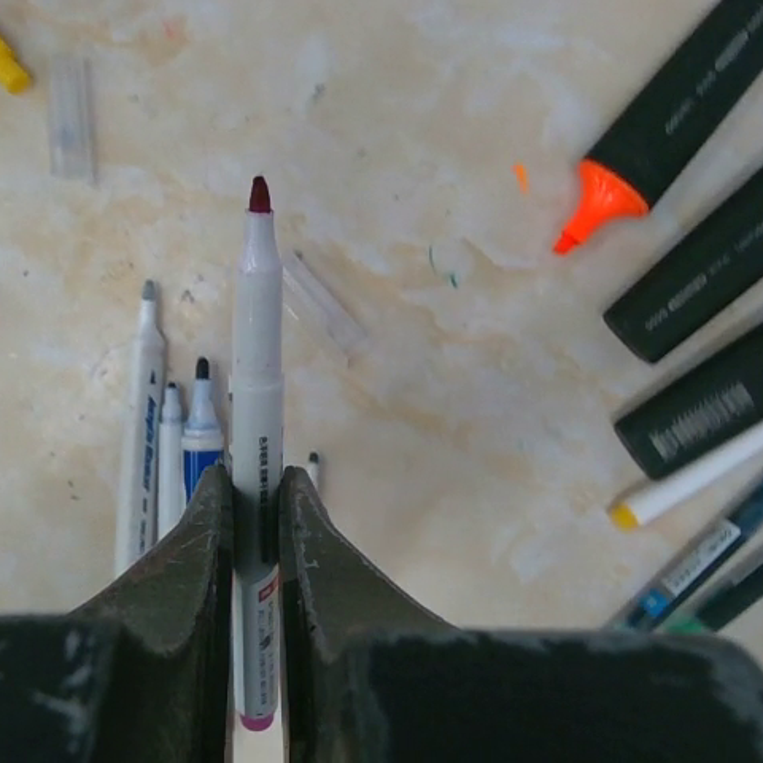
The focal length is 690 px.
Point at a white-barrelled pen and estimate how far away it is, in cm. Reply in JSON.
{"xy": [256, 352], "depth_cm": 11.3}
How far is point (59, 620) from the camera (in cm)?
3.5
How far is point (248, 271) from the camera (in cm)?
10.9
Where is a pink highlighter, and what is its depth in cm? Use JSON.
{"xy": [752, 374], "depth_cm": 21.6}
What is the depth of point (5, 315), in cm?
25.0
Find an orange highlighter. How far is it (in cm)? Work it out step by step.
Location: (674, 120)
Opposite edges: (634, 99), (697, 151)
Apparent span = sqrt((697 - 634)**2 + (151 - 99)**2) = 82 px
Real span ~ 2.5 cm
Depth = focal length * real span / apparent span = 690 * 2.5 / 82 = 21.0 cm
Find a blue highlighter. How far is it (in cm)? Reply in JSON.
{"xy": [744, 239], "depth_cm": 21.3}
